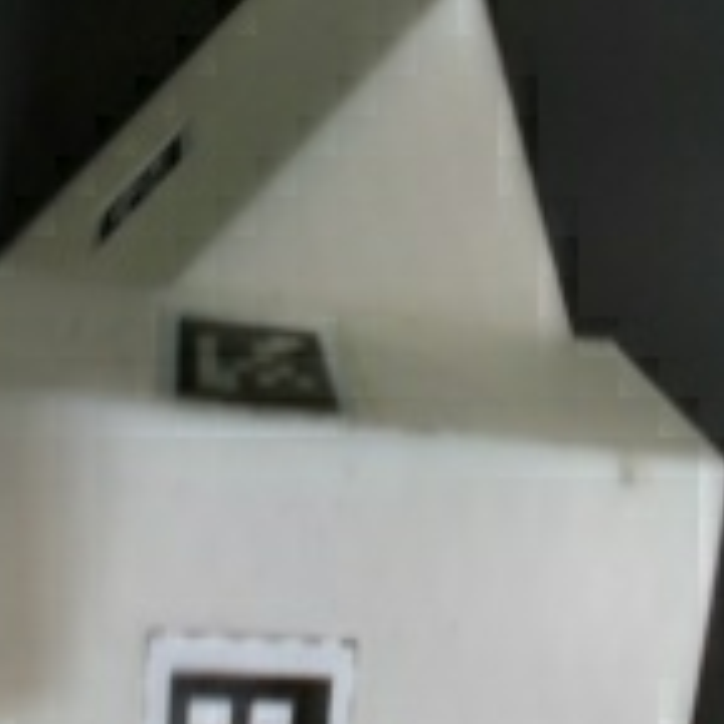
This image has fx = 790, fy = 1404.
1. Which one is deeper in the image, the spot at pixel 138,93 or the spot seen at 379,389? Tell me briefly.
The spot at pixel 138,93, I'd say.
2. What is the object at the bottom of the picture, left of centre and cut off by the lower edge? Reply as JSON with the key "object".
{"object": "black and white square-patterned marker"}
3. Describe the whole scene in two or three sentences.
The blurry photo shows pale, off-white box-like surfaces close up, with a slanted piece rising behind the nearest one. Black and white square-patterned markers are stuck on several of the surfaces. The background is very dark.
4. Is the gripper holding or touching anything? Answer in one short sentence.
No gripper is visible in the photo, so I can't see it holding or touching anything.
